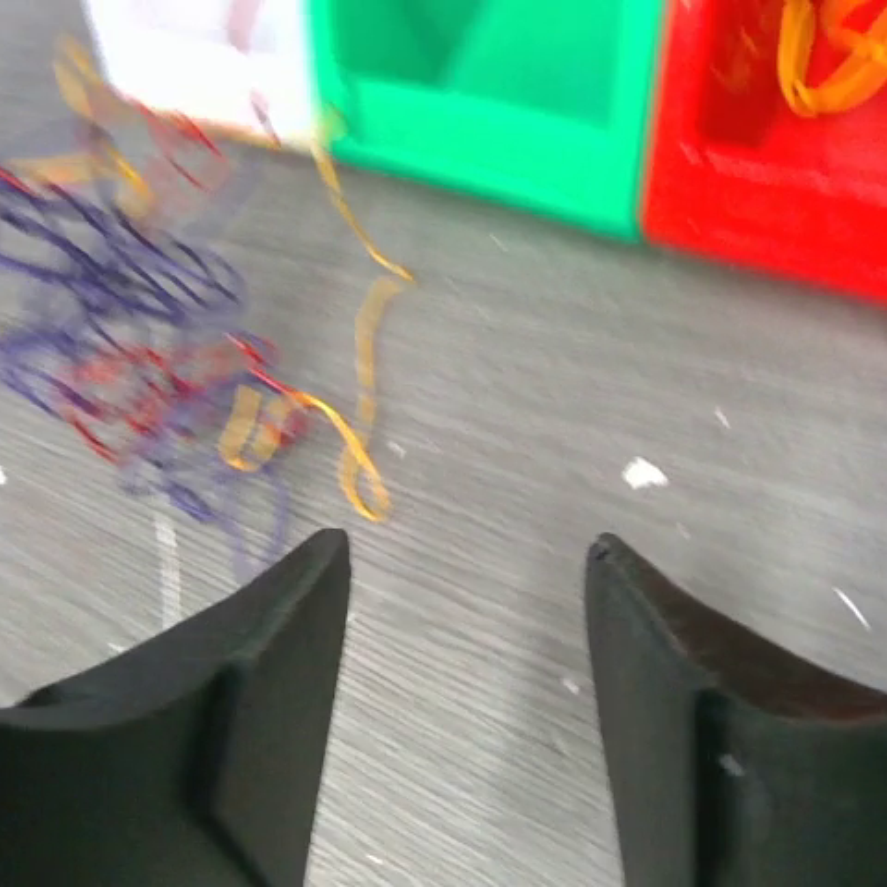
- Compared with the green plastic bin located at (457, 128), is the red bin located at (789, 193) further right or left in the photo?
(A) left
(B) right
- (B)
- Would 0.3 m of travel straight ahead put the fingertips further forward than the green plastic bin located at (457, 128)?
(A) Yes
(B) No
- (A)
